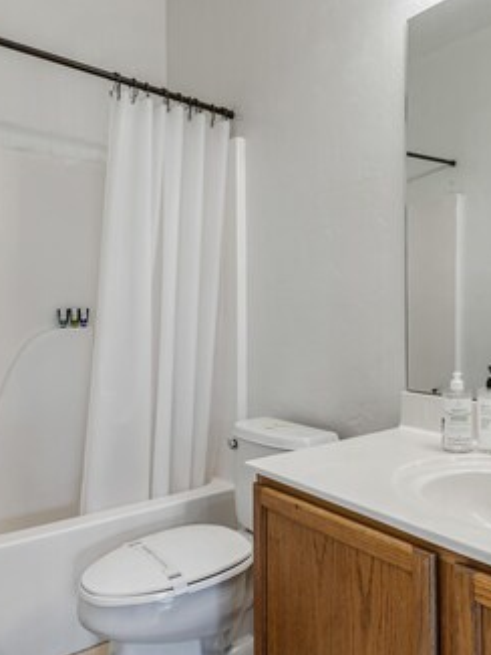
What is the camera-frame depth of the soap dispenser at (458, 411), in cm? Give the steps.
Edges: (458, 370), (457, 452)
True size across the view ≈ 18.2 cm
Apparent size = sqrt((458 - 457)^2 + (452 - 370)^2) = 82 px
Focal length ≈ 550 px
Distance = focal length * true size / apparent size = 550 * 18.2 / 82 = 122.1 cm
